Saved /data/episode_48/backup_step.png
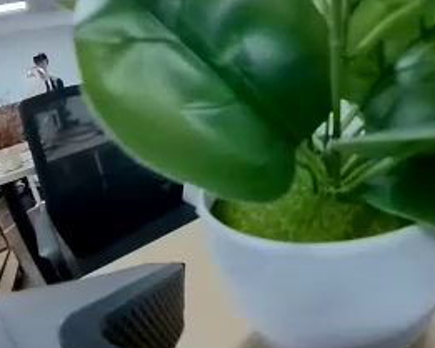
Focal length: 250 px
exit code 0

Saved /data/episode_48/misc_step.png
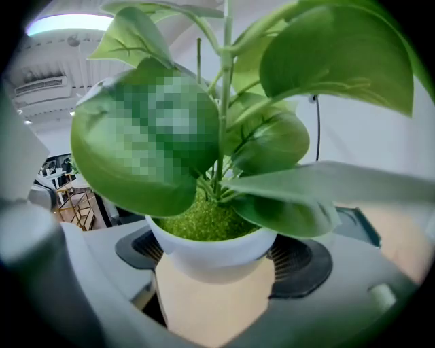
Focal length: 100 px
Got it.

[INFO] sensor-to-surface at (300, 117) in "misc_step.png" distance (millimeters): 422
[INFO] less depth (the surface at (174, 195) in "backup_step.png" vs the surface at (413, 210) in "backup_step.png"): surface at (413, 210) in "backup_step.png"
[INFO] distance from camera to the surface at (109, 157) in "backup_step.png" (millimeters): 913
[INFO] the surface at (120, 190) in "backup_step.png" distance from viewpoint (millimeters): 934
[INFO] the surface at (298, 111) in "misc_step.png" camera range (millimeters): 423
